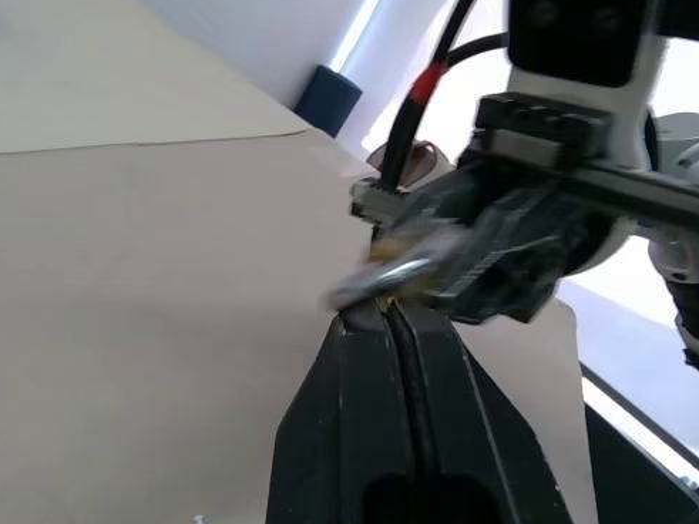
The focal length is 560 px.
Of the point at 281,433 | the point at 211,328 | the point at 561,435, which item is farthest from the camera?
the point at 561,435

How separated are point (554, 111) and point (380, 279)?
9.7 cm

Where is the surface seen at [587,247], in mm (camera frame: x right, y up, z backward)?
(72, 4, -170)

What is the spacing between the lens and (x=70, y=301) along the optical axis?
0.23 metres

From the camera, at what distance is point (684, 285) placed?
282mm

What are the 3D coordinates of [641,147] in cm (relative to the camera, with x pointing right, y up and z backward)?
(9.1, 3.6, -17.7)

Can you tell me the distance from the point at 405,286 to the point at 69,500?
132 mm

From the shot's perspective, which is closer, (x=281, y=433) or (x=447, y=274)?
(x=281, y=433)

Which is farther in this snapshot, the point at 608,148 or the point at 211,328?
the point at 211,328

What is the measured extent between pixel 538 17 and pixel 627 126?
42 mm

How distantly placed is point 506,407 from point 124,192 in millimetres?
316

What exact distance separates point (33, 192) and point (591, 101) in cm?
26.3

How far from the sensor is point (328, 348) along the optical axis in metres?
0.08

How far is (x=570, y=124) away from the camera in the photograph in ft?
0.53

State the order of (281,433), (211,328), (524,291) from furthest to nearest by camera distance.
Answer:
(211,328) → (524,291) → (281,433)

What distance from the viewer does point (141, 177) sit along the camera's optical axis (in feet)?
1.20

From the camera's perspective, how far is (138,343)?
235 millimetres

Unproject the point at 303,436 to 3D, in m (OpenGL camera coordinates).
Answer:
(-0.005, -0.020, -0.064)

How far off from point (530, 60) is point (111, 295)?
0.20 m

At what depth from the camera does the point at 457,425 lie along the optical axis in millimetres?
64

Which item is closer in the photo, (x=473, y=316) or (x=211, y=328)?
(x=473, y=316)

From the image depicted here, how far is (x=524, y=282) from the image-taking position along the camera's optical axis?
0.15 meters

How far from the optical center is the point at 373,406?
0.07 metres
